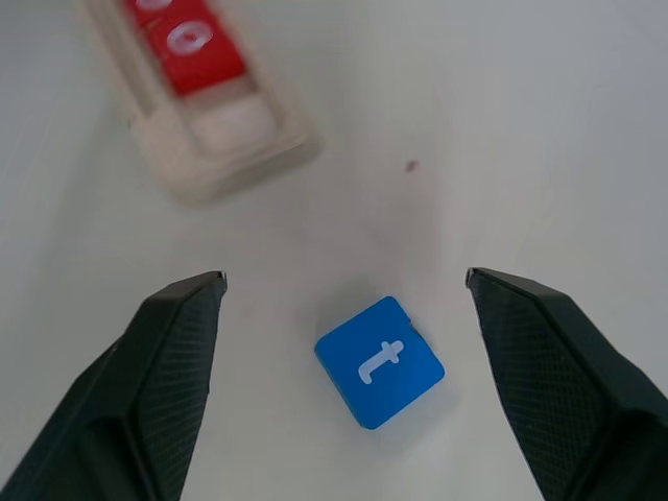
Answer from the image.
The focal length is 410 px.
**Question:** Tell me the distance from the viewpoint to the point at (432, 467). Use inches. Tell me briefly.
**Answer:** Its depth is about 5.2 in.

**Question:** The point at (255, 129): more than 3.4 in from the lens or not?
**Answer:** yes

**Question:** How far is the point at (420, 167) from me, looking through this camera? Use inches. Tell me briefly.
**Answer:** The depth is 6.9 in.

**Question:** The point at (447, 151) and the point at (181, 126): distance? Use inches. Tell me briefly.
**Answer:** Close to 4.4 in.

